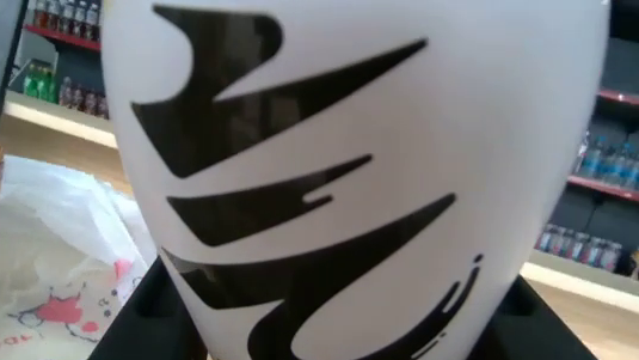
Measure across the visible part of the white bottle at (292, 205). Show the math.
Real span: about 6.7 cm
Endpoints: (140, 205), (553, 205)
Span in the image = 553 - 140 = 413 px
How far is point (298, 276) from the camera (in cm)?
5.9
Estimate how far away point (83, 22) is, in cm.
188.6
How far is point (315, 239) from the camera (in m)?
0.056
